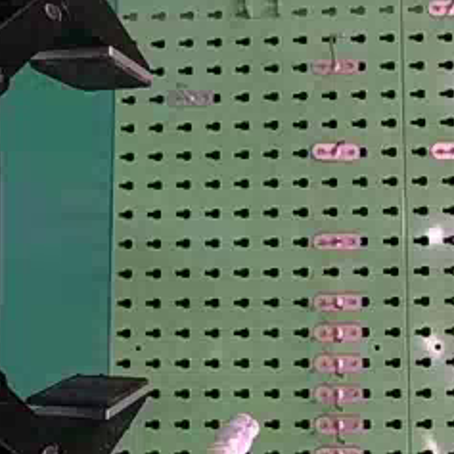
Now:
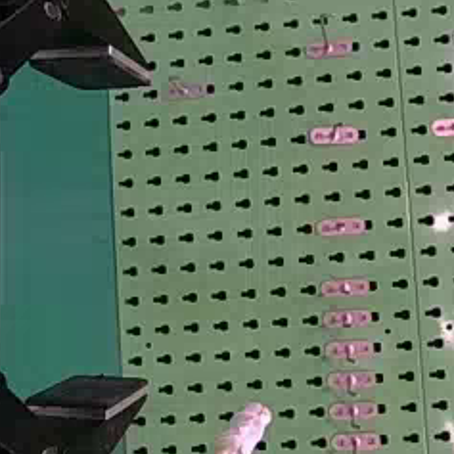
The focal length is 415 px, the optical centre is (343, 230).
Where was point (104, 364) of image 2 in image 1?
[93, 365]
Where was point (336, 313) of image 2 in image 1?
[327, 326]
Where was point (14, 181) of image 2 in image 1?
[17, 179]
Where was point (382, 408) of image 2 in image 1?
[367, 424]
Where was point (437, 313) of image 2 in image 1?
[427, 332]
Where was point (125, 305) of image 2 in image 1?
[117, 307]
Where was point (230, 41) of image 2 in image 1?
[239, 52]
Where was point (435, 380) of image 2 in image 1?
[421, 398]
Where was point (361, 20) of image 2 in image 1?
[368, 41]
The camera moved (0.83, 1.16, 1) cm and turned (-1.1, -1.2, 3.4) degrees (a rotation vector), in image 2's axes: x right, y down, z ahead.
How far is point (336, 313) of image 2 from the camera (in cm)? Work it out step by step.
Match in image 1: (327, 326)
Lens distortion: small
Corrected for the turn = (327, 326) rotated by (1.1, 1.2, -3.4) degrees = (341, 318)
Disparity in x = 341 − 336 = 5 px, too small to triangulate
Estimated depth ≈ 67.4 cm
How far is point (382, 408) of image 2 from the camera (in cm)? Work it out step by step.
Match in image 1: (367, 424)
Lens distortion: small
Corrected for the turn = (367, 424) rotated by (1.1, 1.2, -3.4) degrees = (387, 413)
Disparity in x = 387 − 382 = 5 px, too small to triangulate
Estimated depth ≈ 68.5 cm
